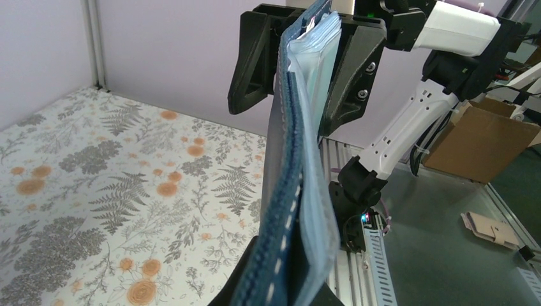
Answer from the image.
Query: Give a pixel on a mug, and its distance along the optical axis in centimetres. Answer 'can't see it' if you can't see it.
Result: can't see it
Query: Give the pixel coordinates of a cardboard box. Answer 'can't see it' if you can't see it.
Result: 490,137
